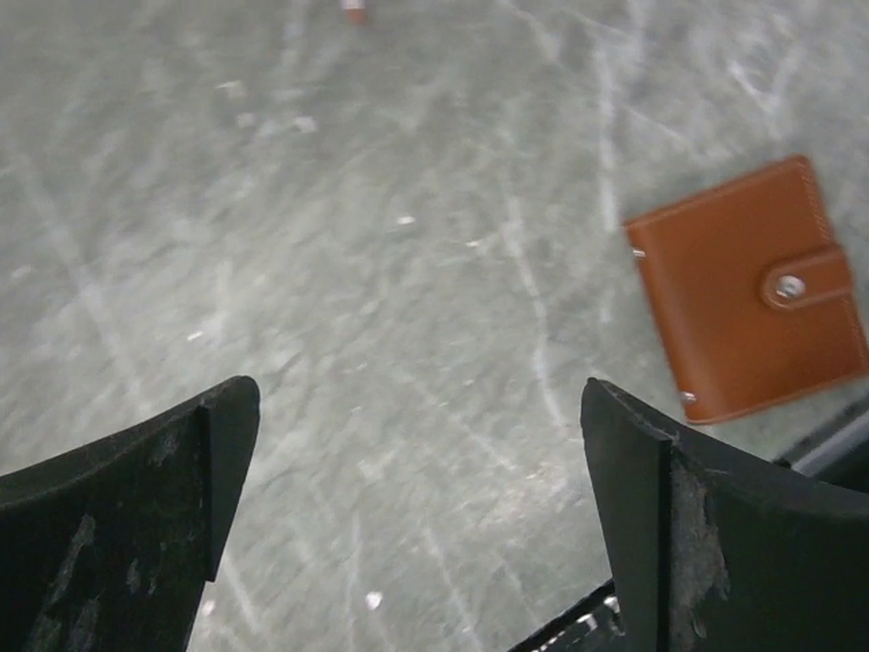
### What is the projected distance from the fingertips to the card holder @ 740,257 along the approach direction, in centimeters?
10.8 centimeters

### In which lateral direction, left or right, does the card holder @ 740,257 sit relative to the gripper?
right

